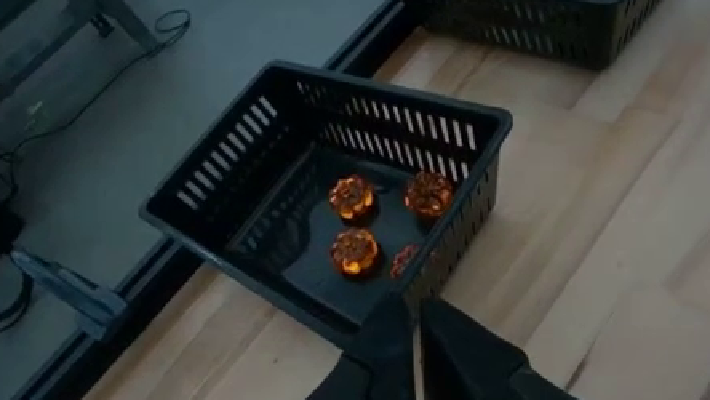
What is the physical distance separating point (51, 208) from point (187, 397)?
80.59 inches

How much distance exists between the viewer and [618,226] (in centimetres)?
21.3

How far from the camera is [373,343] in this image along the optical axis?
3.16 inches

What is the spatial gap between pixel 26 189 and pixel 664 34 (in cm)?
241.8

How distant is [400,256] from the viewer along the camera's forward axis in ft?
0.79

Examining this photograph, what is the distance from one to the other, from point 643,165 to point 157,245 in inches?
9.96

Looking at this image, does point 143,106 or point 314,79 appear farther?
point 143,106

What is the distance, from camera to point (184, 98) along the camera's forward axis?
2085 millimetres

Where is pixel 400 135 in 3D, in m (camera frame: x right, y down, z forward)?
(0.023, -0.032, 0.257)

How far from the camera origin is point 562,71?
277 millimetres

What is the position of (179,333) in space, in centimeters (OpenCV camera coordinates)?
(-9.3, 7.1, 27.8)

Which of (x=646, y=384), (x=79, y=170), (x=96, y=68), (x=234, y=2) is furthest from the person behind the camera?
(x=96, y=68)

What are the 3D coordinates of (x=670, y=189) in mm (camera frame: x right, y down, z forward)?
(135, -5, 212)

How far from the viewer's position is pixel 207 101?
6.576 ft

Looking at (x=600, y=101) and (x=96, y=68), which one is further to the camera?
(x=96, y=68)

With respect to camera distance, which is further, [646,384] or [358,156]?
[358,156]

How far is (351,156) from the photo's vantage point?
30.0 centimetres

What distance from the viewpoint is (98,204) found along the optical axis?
1896 mm

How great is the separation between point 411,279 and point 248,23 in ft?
7.36

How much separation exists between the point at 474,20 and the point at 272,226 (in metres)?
0.16

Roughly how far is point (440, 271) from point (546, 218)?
59 mm

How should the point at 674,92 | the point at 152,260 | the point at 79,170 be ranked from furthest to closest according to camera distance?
the point at 79,170, the point at 152,260, the point at 674,92

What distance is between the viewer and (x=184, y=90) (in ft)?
6.98
